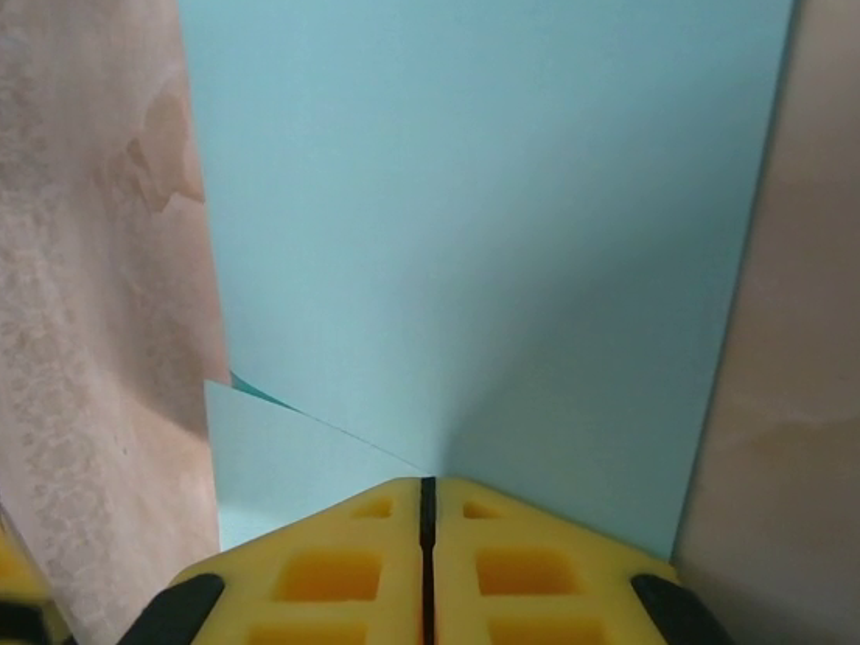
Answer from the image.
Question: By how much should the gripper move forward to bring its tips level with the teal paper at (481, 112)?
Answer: 0.9 centimetres.

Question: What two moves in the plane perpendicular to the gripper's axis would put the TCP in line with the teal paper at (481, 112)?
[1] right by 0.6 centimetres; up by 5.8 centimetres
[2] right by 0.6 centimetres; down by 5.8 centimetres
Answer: [1] right by 0.6 centimetres; up by 5.8 centimetres

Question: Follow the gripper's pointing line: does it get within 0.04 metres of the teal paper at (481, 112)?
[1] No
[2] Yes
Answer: [1] No

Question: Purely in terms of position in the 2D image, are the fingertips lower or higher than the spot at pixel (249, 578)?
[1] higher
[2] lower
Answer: [1] higher

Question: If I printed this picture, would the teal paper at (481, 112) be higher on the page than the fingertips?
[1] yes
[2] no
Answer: [1] yes

